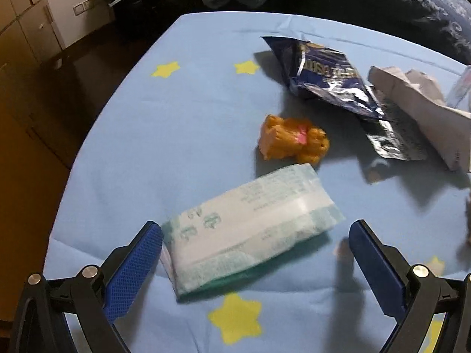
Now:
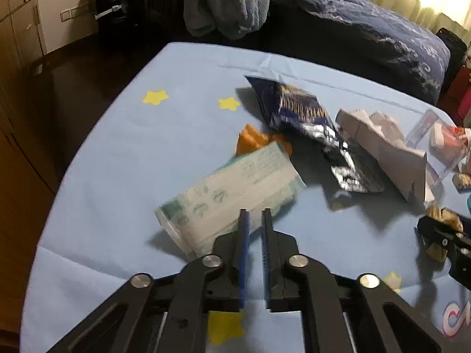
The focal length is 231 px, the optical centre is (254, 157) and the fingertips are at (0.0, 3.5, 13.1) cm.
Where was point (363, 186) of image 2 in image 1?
[402, 153]
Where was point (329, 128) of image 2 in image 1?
[360, 91]
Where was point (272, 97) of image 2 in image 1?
[292, 58]
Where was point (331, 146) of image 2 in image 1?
[363, 112]
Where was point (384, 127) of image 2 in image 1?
[422, 85]
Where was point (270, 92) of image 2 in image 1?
[290, 53]
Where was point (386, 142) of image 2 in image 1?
[427, 100]
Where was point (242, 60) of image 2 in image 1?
[259, 23]
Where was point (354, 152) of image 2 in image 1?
[390, 115]
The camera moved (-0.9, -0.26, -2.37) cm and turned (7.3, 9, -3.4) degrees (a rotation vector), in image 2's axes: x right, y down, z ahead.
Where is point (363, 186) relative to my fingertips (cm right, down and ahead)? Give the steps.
Match in image 1: (402, 153)
Lens distortion: too large to triangulate
Depth by eye ≈ 17.4 cm
Right of the camera ≈ 9.0 cm
Down from the camera ≈ 2.4 cm
Offset = (right, down, depth) − fingertips = (9.0, 2.4, 17.4) − (0.0, 3.5, 13.1) = (9.0, -1.1, 4.3) cm
Between the fingers? no
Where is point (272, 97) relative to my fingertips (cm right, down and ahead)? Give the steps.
Match in image 1: (292, 58)
Lens distortion: too large to triangulate
Depth by eye ≈ 20.8 cm
Right of the camera ≈ 1.8 cm
Down from the camera ≈ -5.6 cm
Offset = (right, down, depth) − fingertips = (1.8, -5.6, 20.8) − (0.0, 3.5, 13.1) = (1.8, -9.1, 7.7) cm
Between the fingers? no
